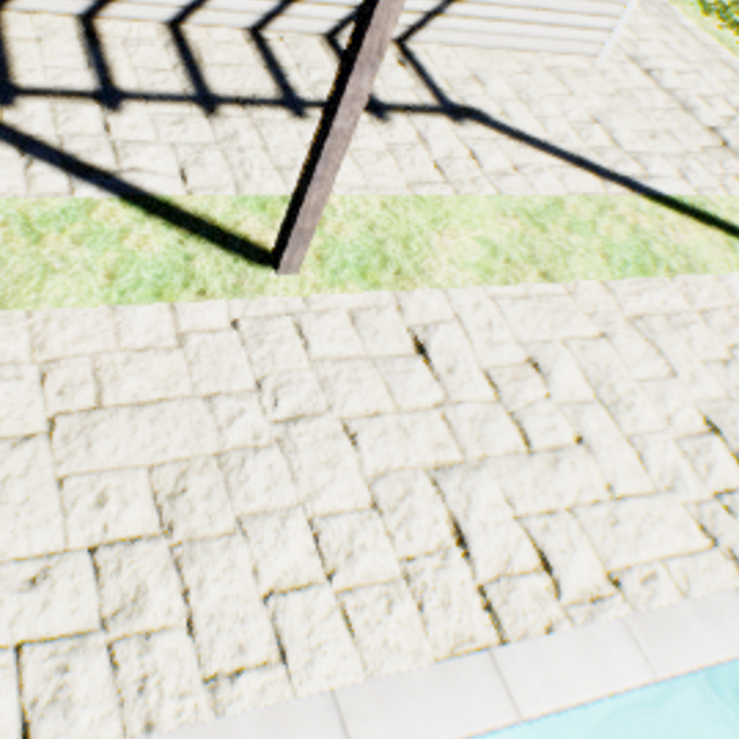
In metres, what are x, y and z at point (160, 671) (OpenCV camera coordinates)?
(-0.92, 1.26, 3.99)

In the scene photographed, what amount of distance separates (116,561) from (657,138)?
7.09 m

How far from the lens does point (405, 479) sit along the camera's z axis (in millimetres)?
5118

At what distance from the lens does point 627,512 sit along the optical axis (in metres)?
5.55

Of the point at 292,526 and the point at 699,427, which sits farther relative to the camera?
the point at 699,427

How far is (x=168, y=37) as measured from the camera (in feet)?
24.0

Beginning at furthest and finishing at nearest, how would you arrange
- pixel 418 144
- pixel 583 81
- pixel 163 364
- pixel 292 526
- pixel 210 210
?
pixel 583 81
pixel 418 144
pixel 210 210
pixel 163 364
pixel 292 526

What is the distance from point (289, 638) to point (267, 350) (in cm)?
172

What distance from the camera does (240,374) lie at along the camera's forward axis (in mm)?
5167

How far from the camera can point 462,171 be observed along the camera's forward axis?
24.3 ft

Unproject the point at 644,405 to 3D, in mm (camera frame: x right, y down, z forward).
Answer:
(1788, 177, 6228)

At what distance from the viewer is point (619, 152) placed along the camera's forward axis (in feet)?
28.0

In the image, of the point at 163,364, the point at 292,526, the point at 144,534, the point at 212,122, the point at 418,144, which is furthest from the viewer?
the point at 418,144

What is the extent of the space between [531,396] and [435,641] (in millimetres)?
1886

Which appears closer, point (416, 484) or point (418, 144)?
point (416, 484)

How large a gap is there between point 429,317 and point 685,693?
2651 millimetres

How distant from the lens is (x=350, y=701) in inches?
165

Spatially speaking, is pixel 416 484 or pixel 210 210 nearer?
pixel 416 484

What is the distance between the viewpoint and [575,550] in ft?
17.2

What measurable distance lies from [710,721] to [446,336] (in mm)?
3436

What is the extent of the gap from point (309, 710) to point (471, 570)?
1204 millimetres

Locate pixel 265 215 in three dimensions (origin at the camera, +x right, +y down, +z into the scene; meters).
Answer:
(-0.76, -1.12, 6.17)

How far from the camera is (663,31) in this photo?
36.6 ft
